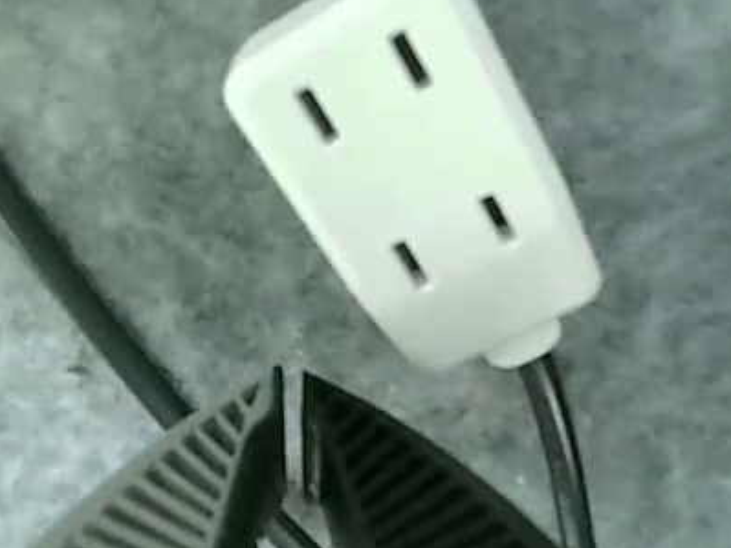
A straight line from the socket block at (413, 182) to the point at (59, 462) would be 8cm long.
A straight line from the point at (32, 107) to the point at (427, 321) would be 6cm long.
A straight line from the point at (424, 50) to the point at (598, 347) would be 6cm long.
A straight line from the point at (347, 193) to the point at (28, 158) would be 5cm long.
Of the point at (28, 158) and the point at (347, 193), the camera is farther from the point at (28, 158).
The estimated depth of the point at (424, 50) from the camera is 9cm.
